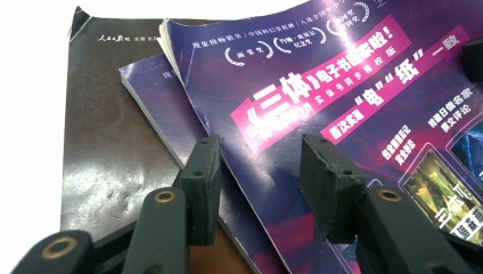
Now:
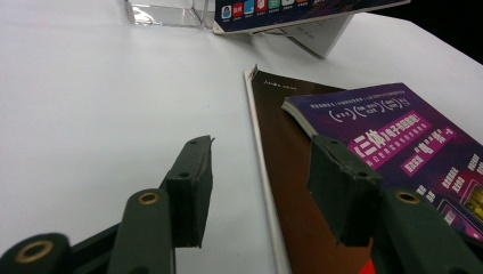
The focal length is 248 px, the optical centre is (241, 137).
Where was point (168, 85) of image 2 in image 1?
out of view
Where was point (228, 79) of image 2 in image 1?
[39, 44]
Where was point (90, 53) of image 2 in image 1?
out of view
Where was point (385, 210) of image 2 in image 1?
on the gripper
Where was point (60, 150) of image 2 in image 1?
out of view
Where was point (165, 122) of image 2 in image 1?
out of view
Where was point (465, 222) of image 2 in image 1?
hidden
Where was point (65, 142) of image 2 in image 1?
out of view
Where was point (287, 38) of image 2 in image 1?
out of view
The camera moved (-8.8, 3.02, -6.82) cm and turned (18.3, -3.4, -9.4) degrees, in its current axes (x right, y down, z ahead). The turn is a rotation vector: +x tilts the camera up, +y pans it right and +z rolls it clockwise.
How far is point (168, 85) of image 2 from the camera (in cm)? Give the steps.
In image 1: out of view, so can't triangulate
Estimated depth ≈ 19.9 cm
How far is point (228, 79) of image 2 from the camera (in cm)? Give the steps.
In image 1: (39, 44)
Lens distortion: small
Corrected for the turn = (39, 44) rotated by (-18.3, 3.4, 9.4) degrees = (86, 103)
Parallax in x = 86 - 228 = -142 px
Pixels from centre = 86 - 241 = -155 px
Depth = (focal length · move right - pixels from centre · move ahead) / parallax = (248 · (-8.8) - (-155) · (-6.82)) / (-142) = (-2182.4 - 1057.1) / (-142) = -3239.5 / (-142) = 22.8 cm
